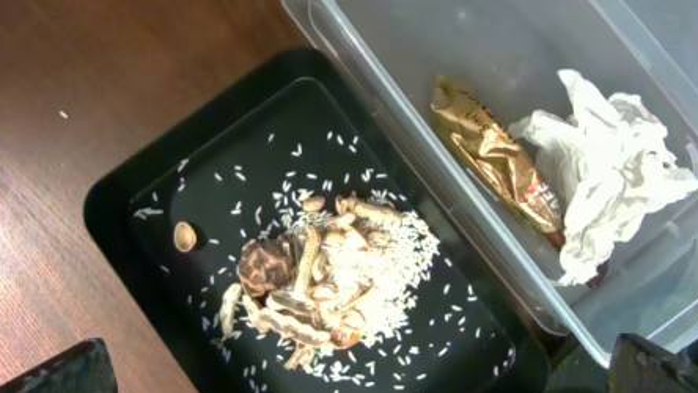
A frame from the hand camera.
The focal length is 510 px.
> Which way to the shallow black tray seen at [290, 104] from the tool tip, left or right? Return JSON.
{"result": "left"}
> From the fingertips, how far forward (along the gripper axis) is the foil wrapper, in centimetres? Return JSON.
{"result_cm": 24.1}
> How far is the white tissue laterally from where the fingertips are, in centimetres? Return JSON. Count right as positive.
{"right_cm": 14.6}
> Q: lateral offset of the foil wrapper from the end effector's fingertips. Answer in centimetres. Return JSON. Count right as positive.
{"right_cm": 7.3}
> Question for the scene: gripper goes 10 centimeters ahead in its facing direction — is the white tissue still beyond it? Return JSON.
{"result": true}
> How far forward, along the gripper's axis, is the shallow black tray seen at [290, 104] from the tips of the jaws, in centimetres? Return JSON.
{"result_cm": 27.9}
